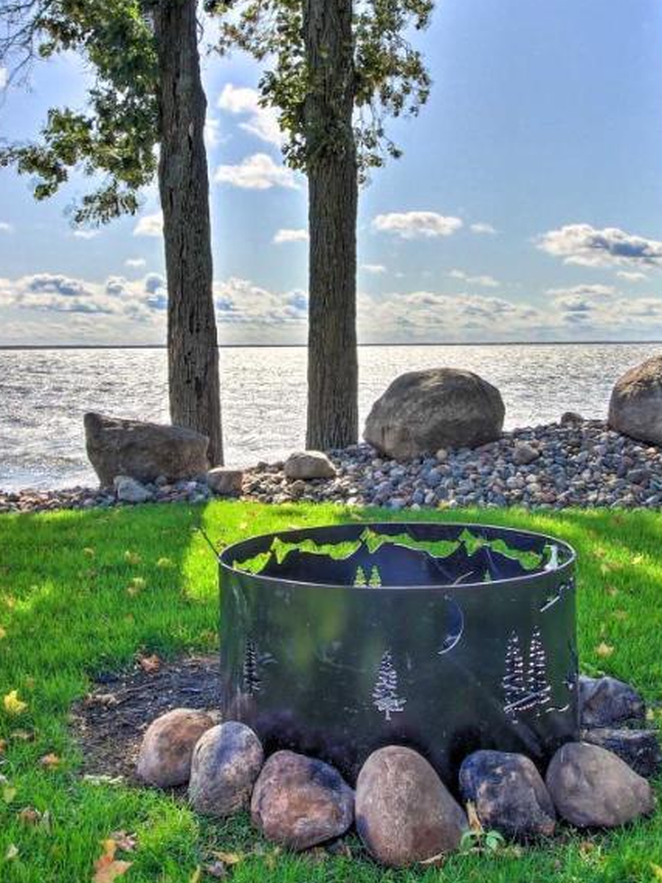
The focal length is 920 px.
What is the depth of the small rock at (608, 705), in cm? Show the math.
Opposite edges: (578, 706), (646, 706)
True span ≈ 25.1 cm
Apparent span = 646 - 578 = 68 px
Distance = focal length · true span / apparent span = 920 · 25.1 / 68 = 339.6 cm
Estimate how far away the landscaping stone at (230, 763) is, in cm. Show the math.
Opposite edges: (225, 720), (225, 818)
True span ≈ 31.0 cm
Apparent span = 818 - 720 = 98 px
Distance = focal length · true span / apparent span = 920 · 31.0 / 98 = 291.0 cm
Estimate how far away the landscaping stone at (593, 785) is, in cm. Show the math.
Opposite edges: (546, 786), (651, 786)
True span ≈ 32.0 cm
Apparent span = 651 - 546 = 105 px
Distance = focal length · true span / apparent span = 920 · 32.0 / 105 = 280.4 cm
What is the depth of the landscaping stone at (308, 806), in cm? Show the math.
Opposite edges: (250, 800), (354, 800)
True span ≈ 30.9 cm
Apparent span = 354 - 250 = 104 px
Distance = focal length · true span / apparent span = 920 · 30.9 / 104 = 273.3 cm
